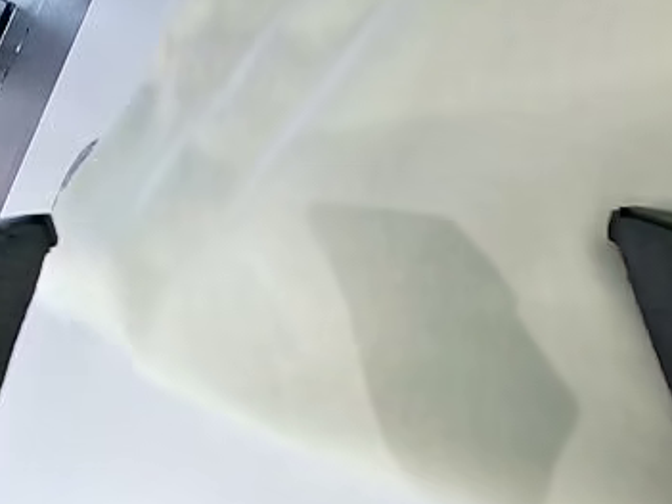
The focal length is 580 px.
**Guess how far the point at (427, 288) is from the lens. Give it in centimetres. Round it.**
Its depth is about 12 cm.

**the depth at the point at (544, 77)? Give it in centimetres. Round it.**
Roughly 11 cm from the viewpoint.

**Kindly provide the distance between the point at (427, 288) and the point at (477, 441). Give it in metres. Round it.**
Best guess: 0.03 m.

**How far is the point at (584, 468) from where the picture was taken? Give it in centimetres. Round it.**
9 cm, roughly.

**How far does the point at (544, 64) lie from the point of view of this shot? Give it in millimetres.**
Its depth is about 115 mm.

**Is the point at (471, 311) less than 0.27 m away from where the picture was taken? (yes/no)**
Yes

